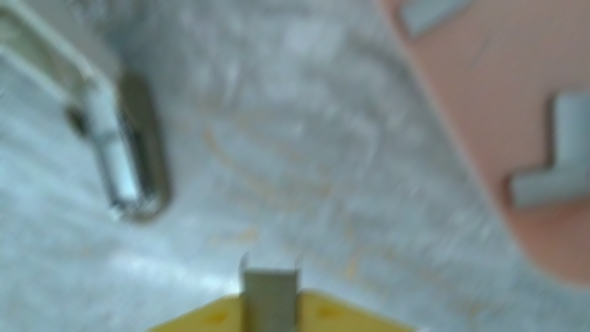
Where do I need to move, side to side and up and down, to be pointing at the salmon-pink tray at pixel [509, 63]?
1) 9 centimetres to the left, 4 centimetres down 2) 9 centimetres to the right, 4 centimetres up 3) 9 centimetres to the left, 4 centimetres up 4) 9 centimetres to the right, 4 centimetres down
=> 2
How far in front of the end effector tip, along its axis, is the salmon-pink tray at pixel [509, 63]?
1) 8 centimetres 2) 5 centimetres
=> 1
